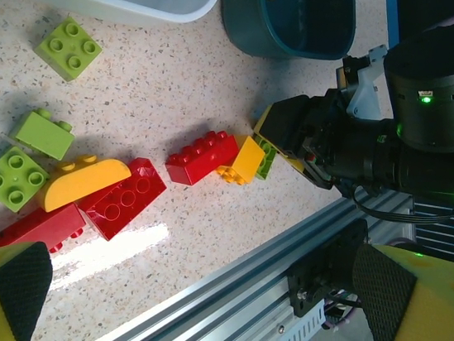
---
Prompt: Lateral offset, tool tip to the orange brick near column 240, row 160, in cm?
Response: From here, 3.7 cm right.

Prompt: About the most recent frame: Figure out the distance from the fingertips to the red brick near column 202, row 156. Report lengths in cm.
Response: It measures 19.1 cm.

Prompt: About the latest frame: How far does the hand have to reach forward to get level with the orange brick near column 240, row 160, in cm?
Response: The orange brick near column 240, row 160 is 20.3 cm ahead.

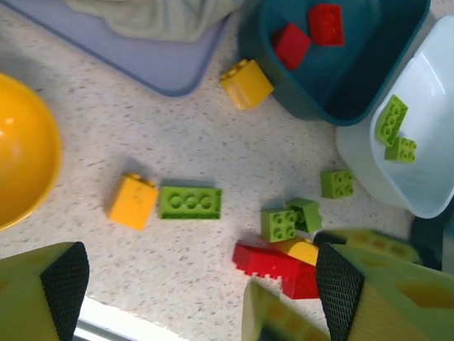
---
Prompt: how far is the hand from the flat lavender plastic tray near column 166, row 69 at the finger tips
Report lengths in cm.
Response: I estimate 24.9 cm.

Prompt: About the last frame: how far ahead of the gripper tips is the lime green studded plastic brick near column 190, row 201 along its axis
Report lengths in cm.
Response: 18.8 cm.

